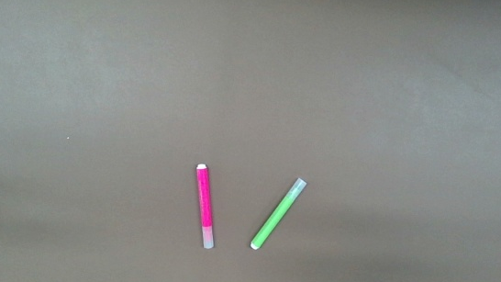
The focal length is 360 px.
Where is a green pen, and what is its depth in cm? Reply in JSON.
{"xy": [297, 186], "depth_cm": 54.9}
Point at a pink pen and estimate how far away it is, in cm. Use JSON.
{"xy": [202, 168], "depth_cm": 54.4}
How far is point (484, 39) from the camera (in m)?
0.521
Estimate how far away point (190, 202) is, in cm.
56.2
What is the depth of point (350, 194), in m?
0.558
